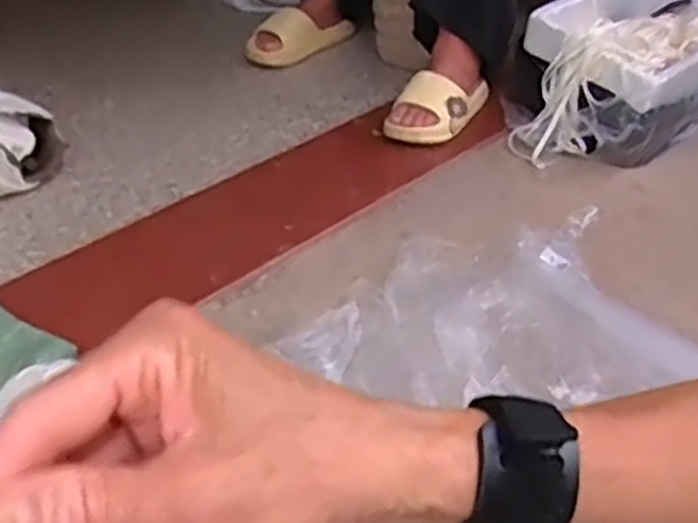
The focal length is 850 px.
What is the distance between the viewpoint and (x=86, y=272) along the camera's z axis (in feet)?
3.68

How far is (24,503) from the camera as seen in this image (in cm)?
25.0

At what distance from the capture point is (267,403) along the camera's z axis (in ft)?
0.85

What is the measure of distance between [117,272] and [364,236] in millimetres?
313

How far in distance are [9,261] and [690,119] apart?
3.242 ft

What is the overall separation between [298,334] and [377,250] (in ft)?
0.74

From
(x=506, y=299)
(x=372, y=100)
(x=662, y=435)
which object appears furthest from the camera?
(x=372, y=100)

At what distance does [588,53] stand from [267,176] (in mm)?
504

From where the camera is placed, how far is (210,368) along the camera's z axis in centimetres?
26.3

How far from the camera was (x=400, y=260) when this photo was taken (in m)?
1.10

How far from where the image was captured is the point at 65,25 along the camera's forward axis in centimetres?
174.5

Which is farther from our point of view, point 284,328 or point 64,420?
point 284,328

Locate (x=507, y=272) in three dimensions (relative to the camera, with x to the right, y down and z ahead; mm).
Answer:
(196, 13, 1028)

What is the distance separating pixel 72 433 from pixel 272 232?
35.59 inches

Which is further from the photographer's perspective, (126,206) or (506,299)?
(126,206)

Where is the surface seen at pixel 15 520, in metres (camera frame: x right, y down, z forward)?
(-0.090, 0.071, 0.248)

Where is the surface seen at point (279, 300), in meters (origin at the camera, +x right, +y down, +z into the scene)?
(-0.082, 0.048, 1.065)

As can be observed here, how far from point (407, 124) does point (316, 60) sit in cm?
34.8

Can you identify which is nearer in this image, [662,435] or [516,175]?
[662,435]

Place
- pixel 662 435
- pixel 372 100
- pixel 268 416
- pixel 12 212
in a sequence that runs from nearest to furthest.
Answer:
pixel 268 416 < pixel 662 435 < pixel 12 212 < pixel 372 100

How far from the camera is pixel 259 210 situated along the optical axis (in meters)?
1.20

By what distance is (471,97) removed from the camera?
1331 millimetres

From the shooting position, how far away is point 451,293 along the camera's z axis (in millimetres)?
1001
